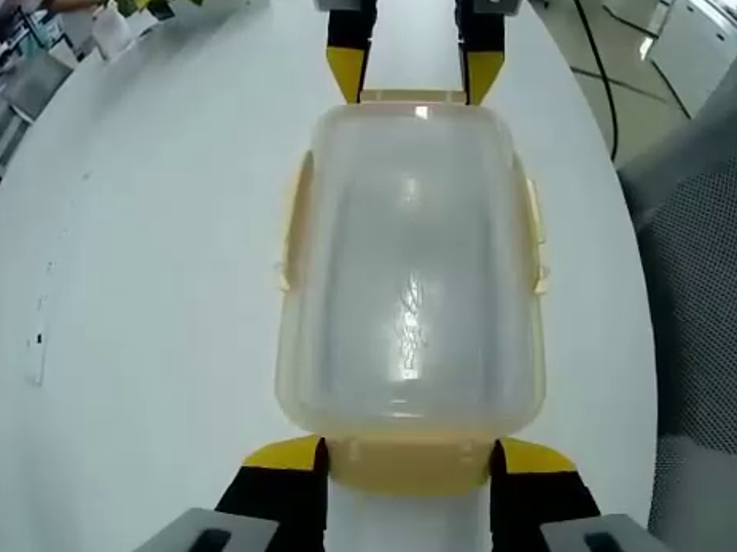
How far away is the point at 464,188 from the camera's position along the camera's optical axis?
187 millimetres

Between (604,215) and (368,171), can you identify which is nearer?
(368,171)

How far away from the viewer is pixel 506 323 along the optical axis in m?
0.17

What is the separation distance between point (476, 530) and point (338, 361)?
136 mm

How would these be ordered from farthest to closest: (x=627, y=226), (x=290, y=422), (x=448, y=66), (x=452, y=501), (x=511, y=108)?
(x=448, y=66), (x=511, y=108), (x=627, y=226), (x=290, y=422), (x=452, y=501)

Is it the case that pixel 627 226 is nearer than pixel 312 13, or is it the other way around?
pixel 627 226

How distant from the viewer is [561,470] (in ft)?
0.24

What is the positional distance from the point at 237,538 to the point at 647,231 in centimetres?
34.4

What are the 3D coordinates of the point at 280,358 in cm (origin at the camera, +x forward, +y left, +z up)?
(19.8, 5.4, -5.0)

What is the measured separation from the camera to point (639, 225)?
233 mm

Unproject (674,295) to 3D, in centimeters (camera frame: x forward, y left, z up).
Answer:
(19.8, -25.7, -1.5)

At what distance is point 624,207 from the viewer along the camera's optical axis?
0.23 metres

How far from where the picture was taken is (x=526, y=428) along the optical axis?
6.86 inches

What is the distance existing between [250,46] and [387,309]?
0.42 m

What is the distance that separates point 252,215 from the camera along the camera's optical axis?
0.822 ft

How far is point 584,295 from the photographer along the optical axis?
0.20 meters

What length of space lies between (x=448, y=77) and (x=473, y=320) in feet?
0.86

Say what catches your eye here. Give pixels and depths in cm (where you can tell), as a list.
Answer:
- yellow end latch (409,463): 10.2 cm
- clear plastic container (409,272)
- white table (115,288)
